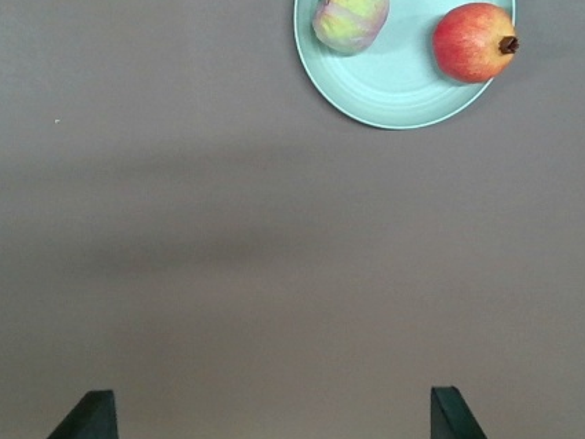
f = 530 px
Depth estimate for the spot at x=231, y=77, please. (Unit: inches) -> The camera is 22.8 inches from the spot at x=231, y=77.
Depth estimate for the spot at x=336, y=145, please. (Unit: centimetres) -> Looks like 59.3 centimetres.
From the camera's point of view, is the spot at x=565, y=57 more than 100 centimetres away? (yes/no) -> No.
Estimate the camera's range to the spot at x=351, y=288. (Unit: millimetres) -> Roughly 639 millimetres.
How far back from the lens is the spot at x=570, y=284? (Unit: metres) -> Approximately 0.622 metres.
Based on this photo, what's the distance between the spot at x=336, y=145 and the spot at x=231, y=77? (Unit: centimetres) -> Around 13.6 centimetres, point to point.
